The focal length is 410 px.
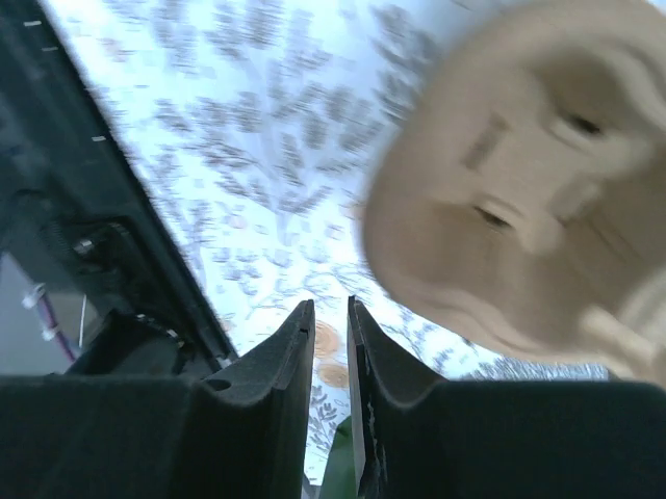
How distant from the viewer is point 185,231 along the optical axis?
0.235 meters

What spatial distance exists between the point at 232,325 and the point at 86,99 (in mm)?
159

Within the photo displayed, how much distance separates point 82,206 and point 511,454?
0.270 metres

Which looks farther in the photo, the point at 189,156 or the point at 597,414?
the point at 189,156

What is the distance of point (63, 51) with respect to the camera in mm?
184

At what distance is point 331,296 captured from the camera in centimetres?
24.4

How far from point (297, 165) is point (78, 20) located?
110mm

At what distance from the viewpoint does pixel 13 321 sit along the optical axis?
342 millimetres

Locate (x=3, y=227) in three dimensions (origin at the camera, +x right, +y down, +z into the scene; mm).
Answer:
(-218, -18, 267)

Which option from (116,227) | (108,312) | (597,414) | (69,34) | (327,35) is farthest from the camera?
(108,312)

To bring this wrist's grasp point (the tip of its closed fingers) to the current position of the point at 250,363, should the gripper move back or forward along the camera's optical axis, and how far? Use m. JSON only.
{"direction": "back", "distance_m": 0.063}

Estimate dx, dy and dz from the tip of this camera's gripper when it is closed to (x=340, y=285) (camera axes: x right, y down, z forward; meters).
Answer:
(0.006, -0.001, 0.087)

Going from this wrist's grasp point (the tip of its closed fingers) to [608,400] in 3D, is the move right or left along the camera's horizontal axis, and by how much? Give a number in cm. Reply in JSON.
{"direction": "right", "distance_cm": 2.4}

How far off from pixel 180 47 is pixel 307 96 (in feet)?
0.186

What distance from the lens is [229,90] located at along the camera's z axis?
0.177m

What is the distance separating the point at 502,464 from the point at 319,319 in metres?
0.232

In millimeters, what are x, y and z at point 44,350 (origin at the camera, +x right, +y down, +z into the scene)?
(-260, 87, 364)

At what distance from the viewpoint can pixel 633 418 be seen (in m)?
0.032

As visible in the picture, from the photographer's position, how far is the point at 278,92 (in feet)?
0.567

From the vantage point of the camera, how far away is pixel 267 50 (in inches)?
6.42

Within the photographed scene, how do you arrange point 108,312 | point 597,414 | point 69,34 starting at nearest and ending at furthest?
point 597,414, point 69,34, point 108,312

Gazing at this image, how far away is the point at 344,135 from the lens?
17.9 cm

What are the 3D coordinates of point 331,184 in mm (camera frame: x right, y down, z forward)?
(-1, -33, 196)

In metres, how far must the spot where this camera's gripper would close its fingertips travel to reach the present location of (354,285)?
0.086

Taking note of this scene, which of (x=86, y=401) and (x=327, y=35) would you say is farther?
(x=327, y=35)

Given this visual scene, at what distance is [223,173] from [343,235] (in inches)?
2.71

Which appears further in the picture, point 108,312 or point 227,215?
point 108,312
